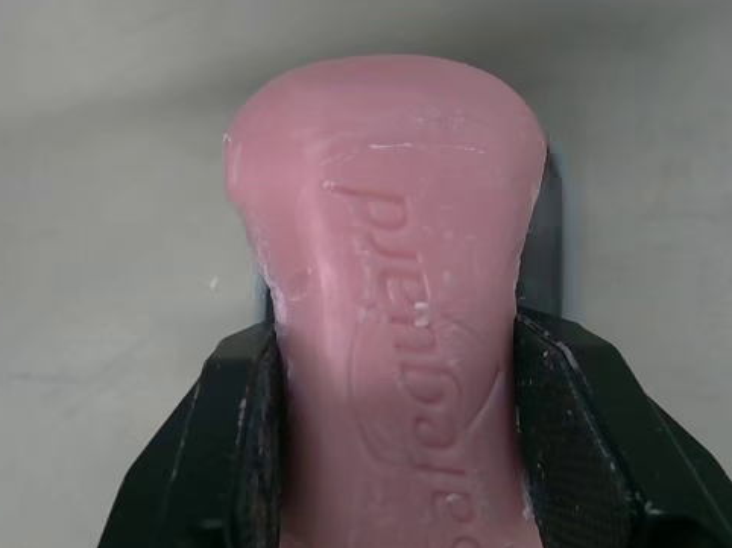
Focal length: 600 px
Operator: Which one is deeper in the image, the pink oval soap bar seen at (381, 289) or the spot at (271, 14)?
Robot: The spot at (271, 14).
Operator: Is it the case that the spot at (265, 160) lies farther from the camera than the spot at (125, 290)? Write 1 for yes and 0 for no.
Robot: 0
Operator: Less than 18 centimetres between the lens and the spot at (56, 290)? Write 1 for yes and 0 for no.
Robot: 1
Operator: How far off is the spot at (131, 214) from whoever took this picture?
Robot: Roughly 11.4 centimetres.
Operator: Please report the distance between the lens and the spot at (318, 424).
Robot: Roughly 8.1 centimetres.
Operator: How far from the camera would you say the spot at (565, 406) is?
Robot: Roughly 7.1 centimetres.
